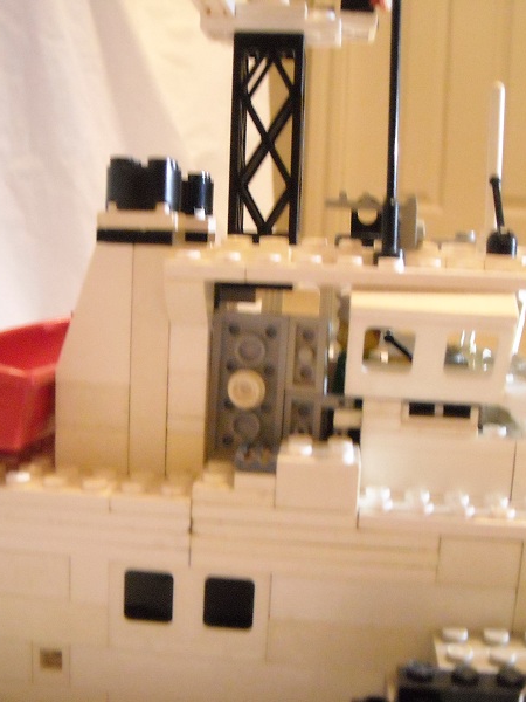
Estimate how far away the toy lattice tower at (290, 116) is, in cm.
22.5
